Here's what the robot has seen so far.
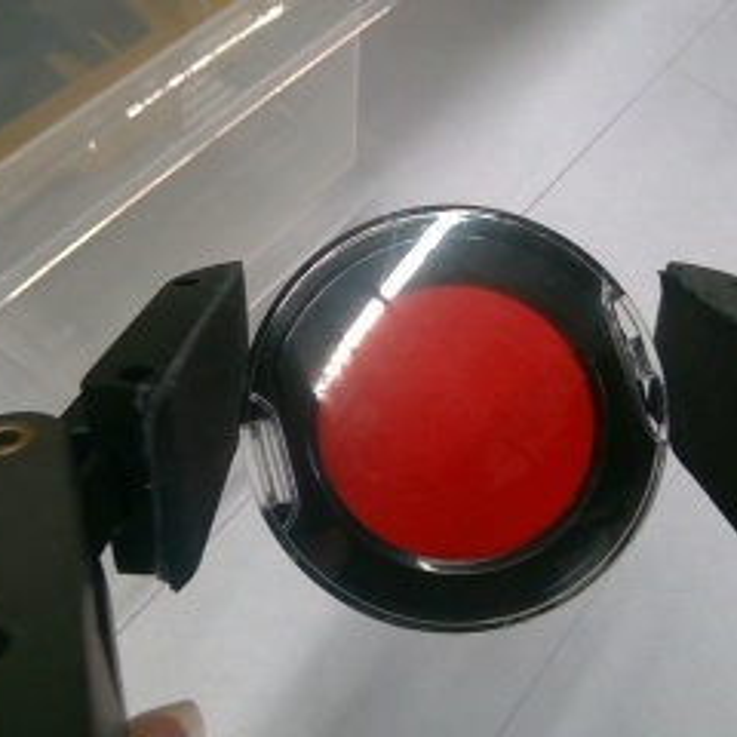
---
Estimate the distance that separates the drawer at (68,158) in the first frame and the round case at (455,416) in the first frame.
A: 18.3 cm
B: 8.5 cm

B: 8.5 cm

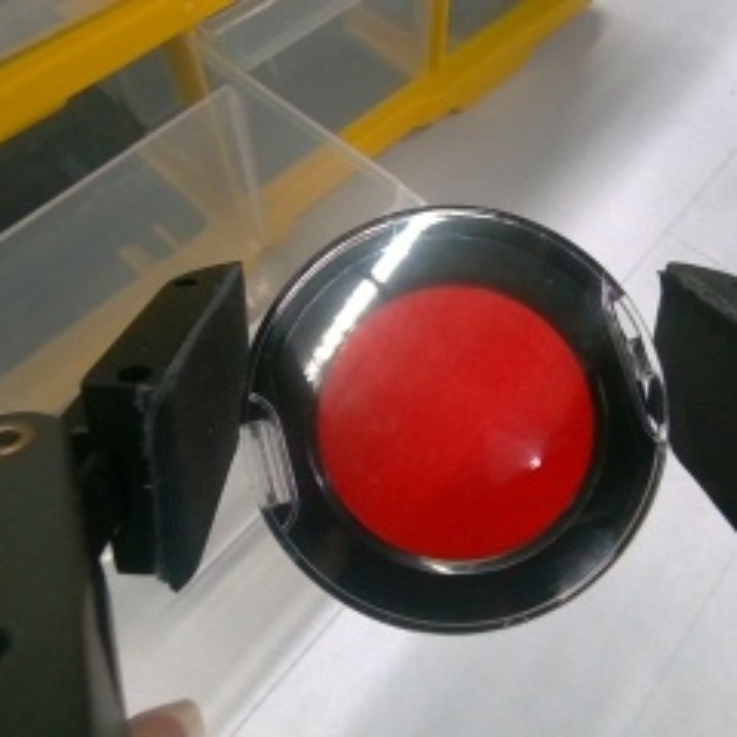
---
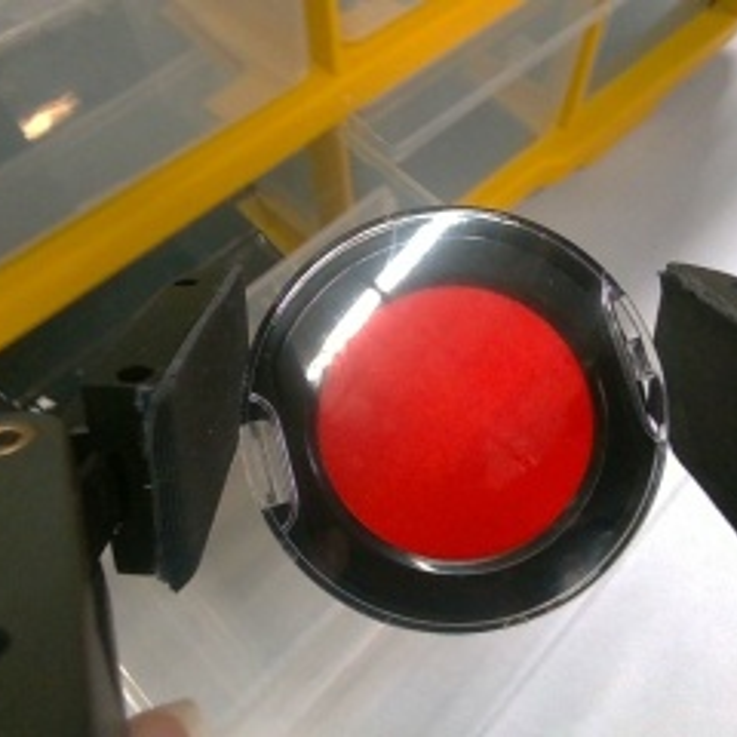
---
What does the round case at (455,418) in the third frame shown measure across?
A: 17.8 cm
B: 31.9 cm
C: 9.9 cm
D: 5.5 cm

D: 5.5 cm

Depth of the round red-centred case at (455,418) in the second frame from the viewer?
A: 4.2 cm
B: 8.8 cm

B: 8.8 cm

